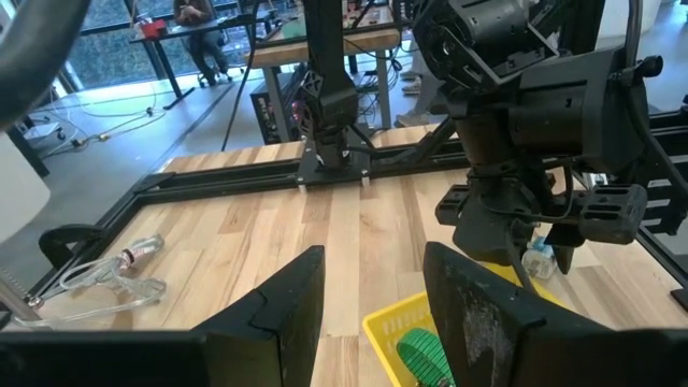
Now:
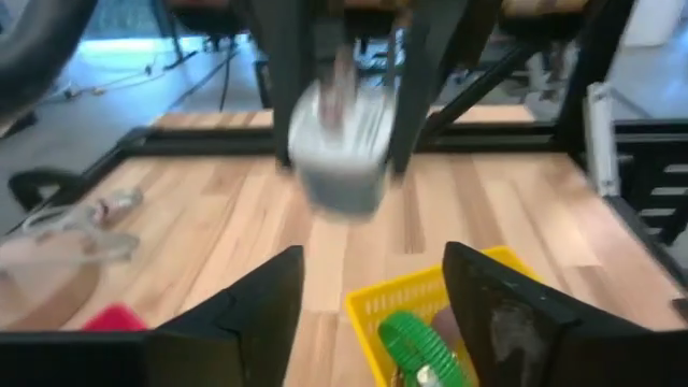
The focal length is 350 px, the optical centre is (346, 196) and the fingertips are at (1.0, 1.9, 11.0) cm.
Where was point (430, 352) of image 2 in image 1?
[444, 364]
